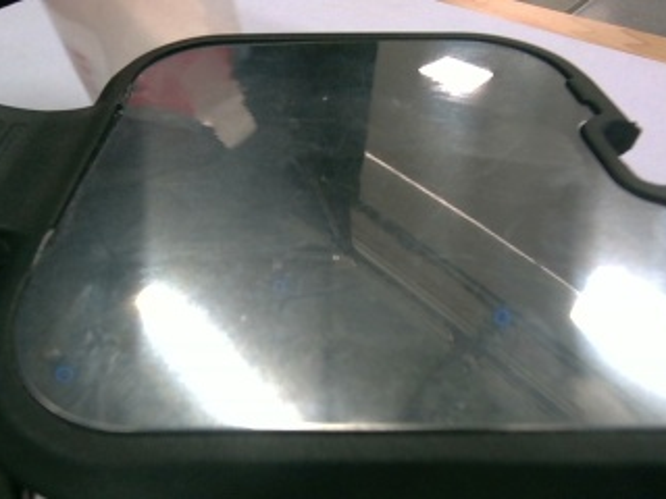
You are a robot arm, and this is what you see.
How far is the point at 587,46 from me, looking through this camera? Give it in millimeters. It's roughly 310 millimeters from the lens.
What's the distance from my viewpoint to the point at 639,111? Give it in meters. Roughly 0.261 meters from the viewpoint.
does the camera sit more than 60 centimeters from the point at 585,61 nope
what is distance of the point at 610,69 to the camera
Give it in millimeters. The depth is 290 millimeters.
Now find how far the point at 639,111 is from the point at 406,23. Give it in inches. Best guess: 6.7 inches.
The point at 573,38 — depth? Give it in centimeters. 32.3 centimeters.
